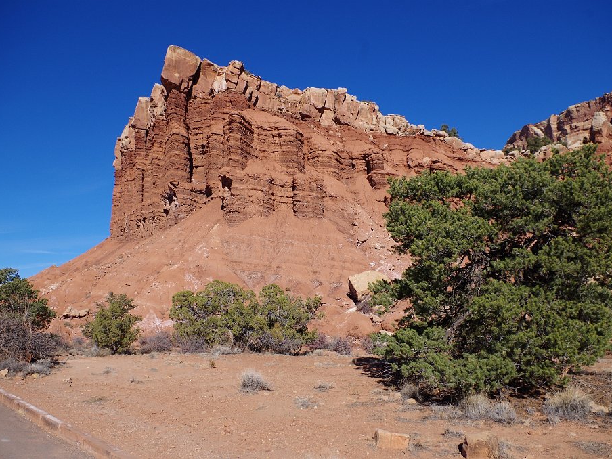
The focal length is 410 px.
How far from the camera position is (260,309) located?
24260 millimetres

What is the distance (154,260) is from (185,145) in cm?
1844

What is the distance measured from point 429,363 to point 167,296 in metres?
28.4

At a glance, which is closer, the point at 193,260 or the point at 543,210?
the point at 543,210

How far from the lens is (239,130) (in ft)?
162

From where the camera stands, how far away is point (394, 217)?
41.7ft

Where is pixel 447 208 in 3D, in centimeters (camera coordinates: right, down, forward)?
(406, -59, 1167)

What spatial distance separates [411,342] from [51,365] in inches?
580

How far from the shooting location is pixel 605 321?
9.49m

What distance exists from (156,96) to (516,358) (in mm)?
61589

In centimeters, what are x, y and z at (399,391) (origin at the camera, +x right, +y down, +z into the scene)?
(273, 473, 1184)

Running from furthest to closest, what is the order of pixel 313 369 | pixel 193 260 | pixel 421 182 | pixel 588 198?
pixel 193 260, pixel 313 369, pixel 421 182, pixel 588 198

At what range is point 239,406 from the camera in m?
10.6

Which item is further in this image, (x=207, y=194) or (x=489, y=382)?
(x=207, y=194)

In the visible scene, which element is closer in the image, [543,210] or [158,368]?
[543,210]

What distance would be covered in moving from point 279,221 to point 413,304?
35.4 meters

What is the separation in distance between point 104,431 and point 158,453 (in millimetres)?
1956

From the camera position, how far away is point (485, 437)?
20.9ft

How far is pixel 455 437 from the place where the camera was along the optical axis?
291 inches

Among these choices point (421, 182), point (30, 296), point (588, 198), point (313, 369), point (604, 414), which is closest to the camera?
point (604, 414)

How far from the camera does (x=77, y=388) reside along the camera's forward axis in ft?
42.8

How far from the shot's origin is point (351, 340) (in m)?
28.9

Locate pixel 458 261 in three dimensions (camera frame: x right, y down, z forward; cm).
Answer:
(447, 94, 1188)
